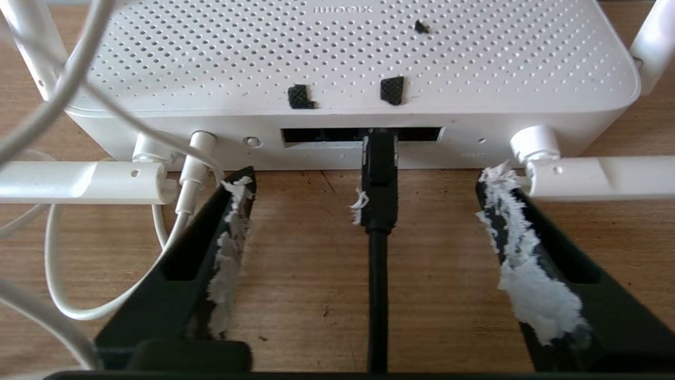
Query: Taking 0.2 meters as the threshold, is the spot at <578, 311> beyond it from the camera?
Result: no
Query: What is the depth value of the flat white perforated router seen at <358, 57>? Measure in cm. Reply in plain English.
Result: The camera sees the flat white perforated router seen at <358, 57> at a depth of 11.7 centimeters.
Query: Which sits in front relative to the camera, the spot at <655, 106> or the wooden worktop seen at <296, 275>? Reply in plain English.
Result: Checking the spot at <655, 106> against the wooden worktop seen at <296, 275>, the one with less depth is the wooden worktop seen at <296, 275>.
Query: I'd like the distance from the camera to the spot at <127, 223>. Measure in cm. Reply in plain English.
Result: From the viewpoint of this photo, the spot at <127, 223> is 13.0 centimeters away.
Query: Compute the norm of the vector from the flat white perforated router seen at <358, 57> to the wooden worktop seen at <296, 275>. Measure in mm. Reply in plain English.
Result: Between the flat white perforated router seen at <358, 57> and the wooden worktop seen at <296, 275>, the distance is 77 millimeters.
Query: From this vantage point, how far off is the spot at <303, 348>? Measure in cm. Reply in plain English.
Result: The distance between the lens and the spot at <303, 348> is 10.9 centimeters.
